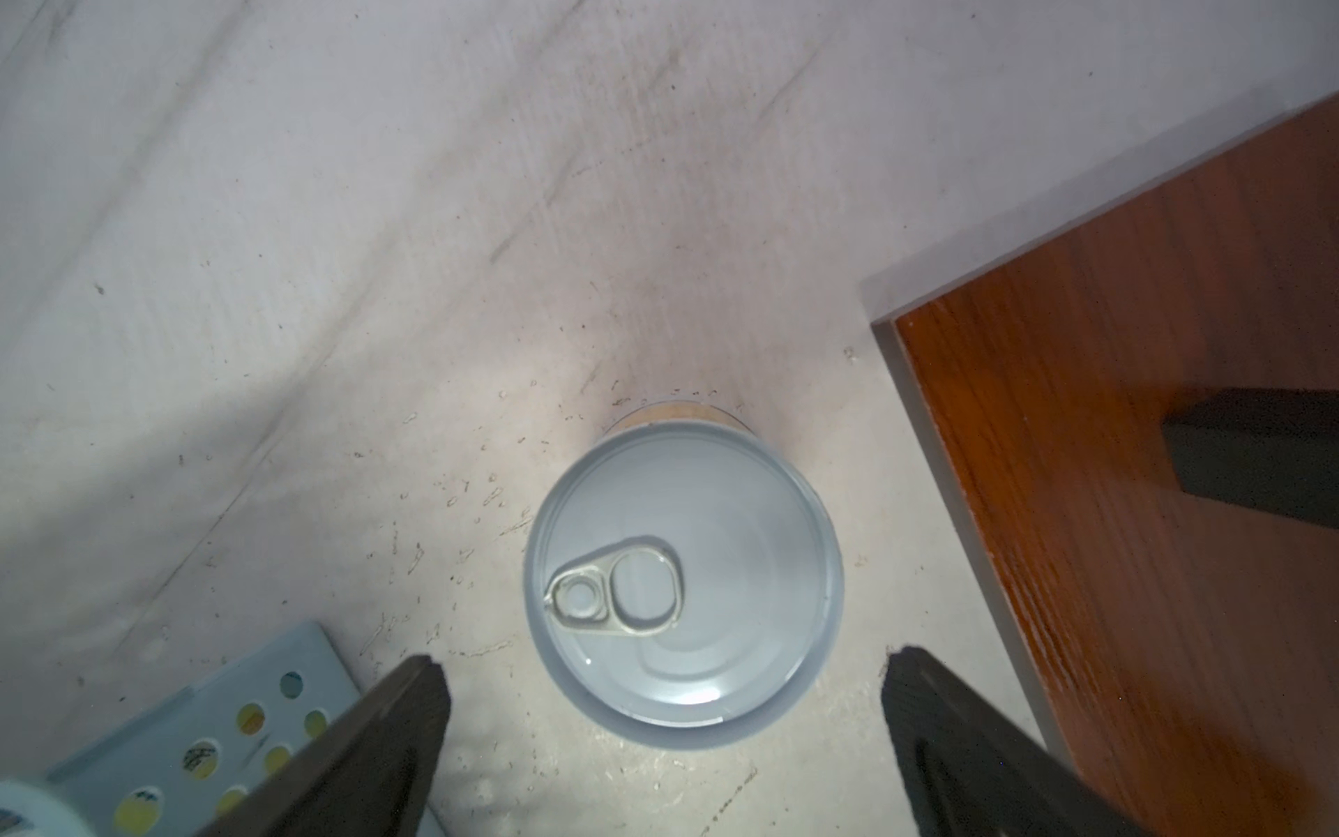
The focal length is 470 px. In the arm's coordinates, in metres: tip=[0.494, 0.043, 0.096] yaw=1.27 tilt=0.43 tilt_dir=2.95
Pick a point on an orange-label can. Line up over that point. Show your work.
Orange-label can: pixel (685, 587)
Spot straight below the gripper: (668, 630)
Error right in the image ≈ 0.004 m
Error up in the image ≈ 0.011 m
Image right, in the arm's axes = (cos(yaw), sin(yaw)) = (cos(1.27), sin(1.27)) = (0.296, 0.955)
Image up, in the arm's axes = (-sin(yaw), cos(yaw)) = (-0.955, 0.296)
Move = error right * image right + error up * image up = 0.004 * (0.296, 0.955) + 0.011 * (-0.955, 0.296) = (-0.009, 0.007) m
Goal = tip + move = (0.494, 0.043) + (-0.009, 0.007) = (0.485, 0.050) m
Distance to move = sqrt((-0.009)^2 + 0.007^2) = 0.011 m
Lined up to begin with (within 0.02 m)? 0.011 < 0.02, so yes
